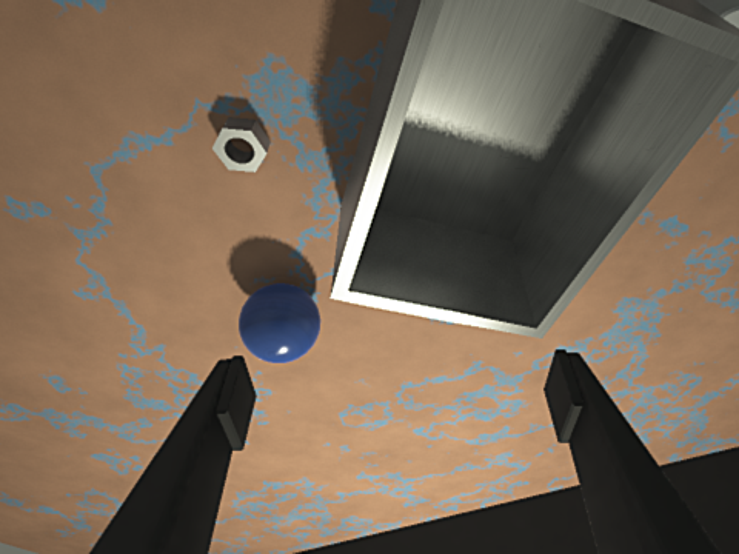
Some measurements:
The 3D distance between the ball located at (279, 323) and pixel (83, 407) comes to 0.281 meters.
The 3D distance between the nut located at (236, 154) and the bin located at (522, 148) comes to 0.167 meters.
The 3D distance between pixel (501, 219) and pixel (675, 266) comes to 0.146 meters.
The 3D distance between pixel (173, 345) and pixel (598, 2) comes to 0.387 meters.
The 3D distance between pixel (2, 480) and pixel (203, 143) comes to 0.546 meters.
From where the picture was taken, the ball located at (279, 323) is about 0.333 meters away.
The distance between the lens and the bin located at (522, 148) is 0.286 meters.
In this photo, of the nut located at (236, 154) and pixel (83, 407), the more distant one is pixel (83, 407).
